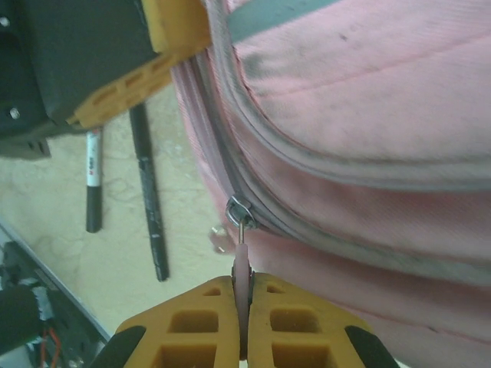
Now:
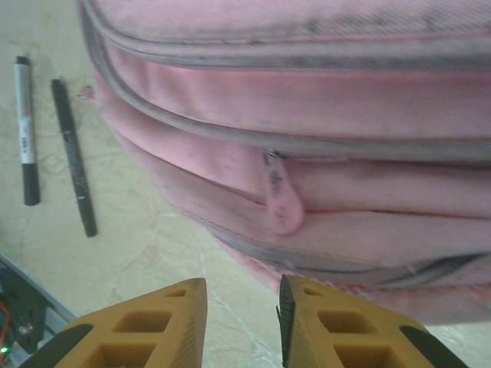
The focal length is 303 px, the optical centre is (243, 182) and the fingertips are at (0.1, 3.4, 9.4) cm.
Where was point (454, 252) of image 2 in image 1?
out of view
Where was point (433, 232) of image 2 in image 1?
out of view
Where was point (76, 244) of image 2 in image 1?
[142, 283]
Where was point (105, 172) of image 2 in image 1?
[185, 210]
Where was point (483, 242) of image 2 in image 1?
out of view
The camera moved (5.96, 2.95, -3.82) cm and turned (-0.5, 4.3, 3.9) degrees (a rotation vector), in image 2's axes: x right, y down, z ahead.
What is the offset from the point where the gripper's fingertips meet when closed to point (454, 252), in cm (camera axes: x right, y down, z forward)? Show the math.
Same point in image 1: out of view, so can't triangulate
Estimated depth ≈ 10.8 cm
Right of the camera = (x − centre x) × depth ÷ focal length = (454 − 243) × 10.8 ÷ 303 = 7.5 cm
Down from the camera = (y − centre y) × depth ÷ focal length = (252 − 182) × 10.8 ÷ 303 = 2.5 cm
From the fingertips = (right, down, depth) − fingertips = (7.5, 2.5, 10.8) − (0.1, 3.4, 9.4) = (7.4, -0.9, 1.4) cm
Would closing now pinch that exact spot? no
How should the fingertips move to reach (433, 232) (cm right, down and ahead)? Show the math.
Same point in image 1: out of view, so can't triangulate
Estimated depth ≈ 11.0 cm
Right of the camera = (x − centre x) × depth ÷ focal length = (433 − 243) × 11.0 ÷ 303 = 6.9 cm
Down from the camera = (y − centre y) × depth ÷ focal length = (232 − 182) × 11.0 ÷ 303 = 1.8 cm
From the fingertips = (right, down, depth) − fingertips = (6.9, 1.8, 11.0) − (0.1, 3.4, 9.4) = (6.8, -1.6, 1.6) cm
Would closing now pinch that exact spot? no
